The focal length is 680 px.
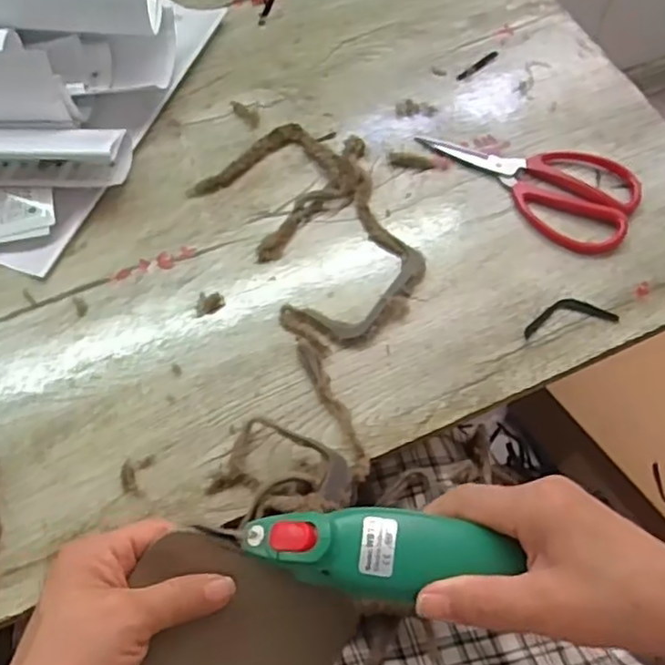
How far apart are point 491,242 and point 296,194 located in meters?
0.17

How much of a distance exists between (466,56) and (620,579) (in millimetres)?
542

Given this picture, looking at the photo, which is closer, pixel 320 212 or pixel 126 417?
pixel 126 417

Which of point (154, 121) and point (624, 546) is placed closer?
point (624, 546)

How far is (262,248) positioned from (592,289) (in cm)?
26.6

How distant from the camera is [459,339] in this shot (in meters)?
0.52

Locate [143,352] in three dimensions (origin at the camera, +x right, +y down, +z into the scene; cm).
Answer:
(-14.1, 1.5, 50.2)

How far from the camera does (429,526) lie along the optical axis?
1.056ft

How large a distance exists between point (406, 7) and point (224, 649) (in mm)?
638

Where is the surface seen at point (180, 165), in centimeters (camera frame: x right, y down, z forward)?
(-13.4, -14.8, 59.8)

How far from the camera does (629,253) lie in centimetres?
55.9

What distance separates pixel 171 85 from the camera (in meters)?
0.62

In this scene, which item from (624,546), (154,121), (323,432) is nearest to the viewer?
(624,546)

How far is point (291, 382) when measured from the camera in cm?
49.9

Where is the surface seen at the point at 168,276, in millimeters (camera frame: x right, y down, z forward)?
(-131, -45, 540)

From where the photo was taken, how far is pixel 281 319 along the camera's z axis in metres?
0.52

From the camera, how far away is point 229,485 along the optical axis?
45.5cm

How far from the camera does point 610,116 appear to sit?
632 mm

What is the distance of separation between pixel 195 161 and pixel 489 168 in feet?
0.85

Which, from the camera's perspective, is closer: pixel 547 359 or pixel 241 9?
pixel 547 359

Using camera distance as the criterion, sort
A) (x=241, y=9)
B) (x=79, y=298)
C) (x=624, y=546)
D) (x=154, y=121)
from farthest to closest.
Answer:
(x=241, y=9) → (x=154, y=121) → (x=79, y=298) → (x=624, y=546)

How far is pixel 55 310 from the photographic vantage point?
523mm

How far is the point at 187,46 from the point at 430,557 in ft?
1.74
